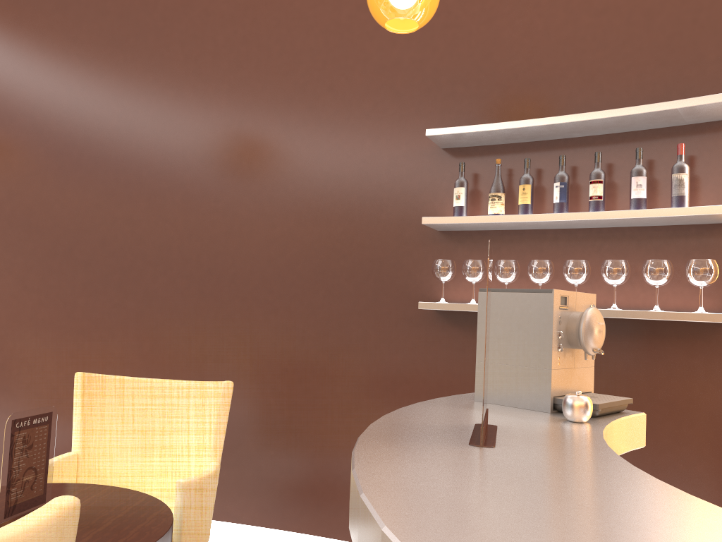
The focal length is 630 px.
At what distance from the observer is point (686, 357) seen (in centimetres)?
269

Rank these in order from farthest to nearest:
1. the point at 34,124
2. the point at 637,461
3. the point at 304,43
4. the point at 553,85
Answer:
the point at 34,124 → the point at 304,43 → the point at 553,85 → the point at 637,461

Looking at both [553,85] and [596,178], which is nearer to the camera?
[596,178]

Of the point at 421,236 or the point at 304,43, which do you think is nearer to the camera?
the point at 421,236

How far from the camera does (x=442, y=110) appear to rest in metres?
3.38

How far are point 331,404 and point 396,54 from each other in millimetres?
1990

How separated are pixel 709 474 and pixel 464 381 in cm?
114

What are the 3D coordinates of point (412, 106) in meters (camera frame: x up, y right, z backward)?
(0.90, 0.28, -3.45)

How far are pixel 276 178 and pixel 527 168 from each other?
1.46 metres

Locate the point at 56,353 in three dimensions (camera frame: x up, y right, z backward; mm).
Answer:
(-510, -1877, -3848)

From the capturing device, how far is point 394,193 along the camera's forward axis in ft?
11.3

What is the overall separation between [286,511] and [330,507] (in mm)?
266

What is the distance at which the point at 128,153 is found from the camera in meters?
3.88

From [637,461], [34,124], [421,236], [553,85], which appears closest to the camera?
[637,461]

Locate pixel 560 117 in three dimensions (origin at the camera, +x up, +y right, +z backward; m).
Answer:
(0.69, 0.90, -2.83)

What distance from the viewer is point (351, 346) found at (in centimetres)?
347

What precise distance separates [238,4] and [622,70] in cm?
227

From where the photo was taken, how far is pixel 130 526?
1865 mm

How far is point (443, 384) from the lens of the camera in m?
3.26

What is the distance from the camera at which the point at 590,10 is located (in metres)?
3.05

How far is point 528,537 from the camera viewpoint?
2.41 ft

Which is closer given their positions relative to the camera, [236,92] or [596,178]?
[596,178]

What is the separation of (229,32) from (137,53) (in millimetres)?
615
